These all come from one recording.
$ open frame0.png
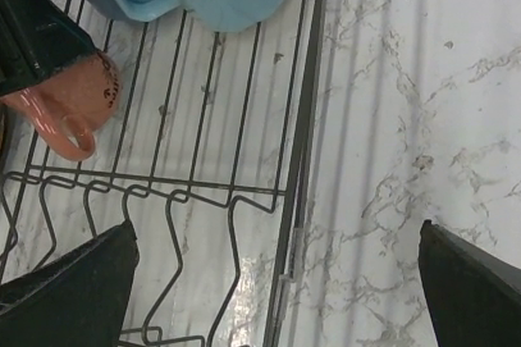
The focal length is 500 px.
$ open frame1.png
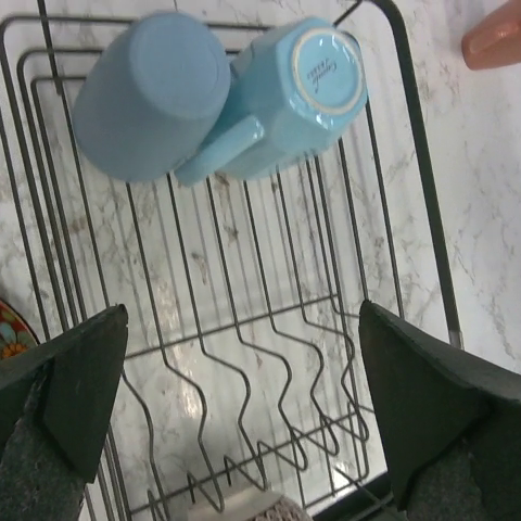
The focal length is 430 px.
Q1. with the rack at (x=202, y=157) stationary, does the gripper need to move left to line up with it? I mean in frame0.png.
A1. Yes

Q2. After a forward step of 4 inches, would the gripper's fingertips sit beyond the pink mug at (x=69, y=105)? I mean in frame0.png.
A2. No

